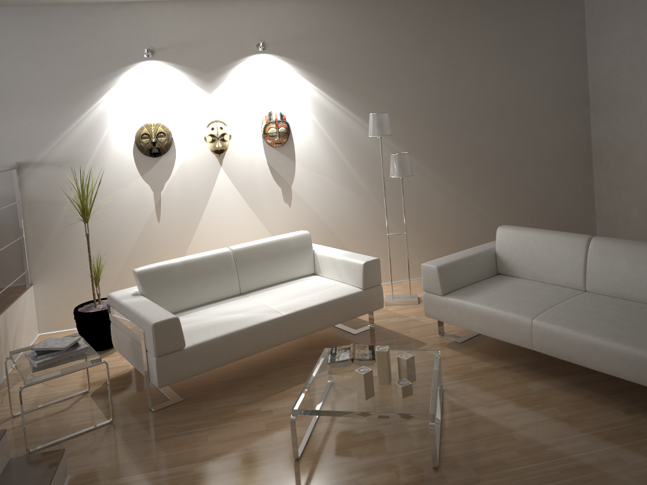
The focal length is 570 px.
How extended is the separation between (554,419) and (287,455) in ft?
4.60

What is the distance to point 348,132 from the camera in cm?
531

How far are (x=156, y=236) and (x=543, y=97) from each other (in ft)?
13.2

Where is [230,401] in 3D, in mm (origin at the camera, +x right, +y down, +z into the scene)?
(-566, 950, 3669)

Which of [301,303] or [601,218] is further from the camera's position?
[601,218]

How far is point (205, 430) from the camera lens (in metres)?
3.37

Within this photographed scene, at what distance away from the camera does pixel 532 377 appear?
3.63 metres

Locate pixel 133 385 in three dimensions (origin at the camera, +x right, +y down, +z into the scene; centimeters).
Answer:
(-126, 93, 399)

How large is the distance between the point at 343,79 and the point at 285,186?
3.76 ft

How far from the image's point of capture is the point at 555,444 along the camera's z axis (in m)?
2.96

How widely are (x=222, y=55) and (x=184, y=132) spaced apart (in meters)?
0.77

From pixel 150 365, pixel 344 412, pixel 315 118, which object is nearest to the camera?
pixel 344 412

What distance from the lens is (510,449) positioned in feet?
9.69

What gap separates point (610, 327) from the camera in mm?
3240

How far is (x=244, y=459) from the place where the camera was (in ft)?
10.1

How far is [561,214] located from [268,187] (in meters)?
3.06

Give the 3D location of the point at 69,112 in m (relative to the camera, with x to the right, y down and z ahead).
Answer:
(-2.18, -1.10, 4.79)

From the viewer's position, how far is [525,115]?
5.64 m

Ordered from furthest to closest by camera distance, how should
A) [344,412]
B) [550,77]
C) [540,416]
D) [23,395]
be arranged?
[550,77]
[23,395]
[540,416]
[344,412]

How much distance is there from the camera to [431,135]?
5.48 metres

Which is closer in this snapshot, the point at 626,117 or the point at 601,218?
the point at 626,117

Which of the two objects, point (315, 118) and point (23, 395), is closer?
point (23, 395)

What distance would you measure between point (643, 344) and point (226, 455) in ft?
7.23
